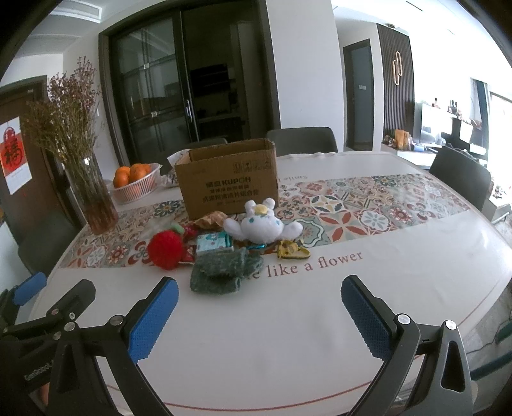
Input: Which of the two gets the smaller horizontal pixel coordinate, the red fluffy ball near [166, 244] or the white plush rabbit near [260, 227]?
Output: the red fluffy ball
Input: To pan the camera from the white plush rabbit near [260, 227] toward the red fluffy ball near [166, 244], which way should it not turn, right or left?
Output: right
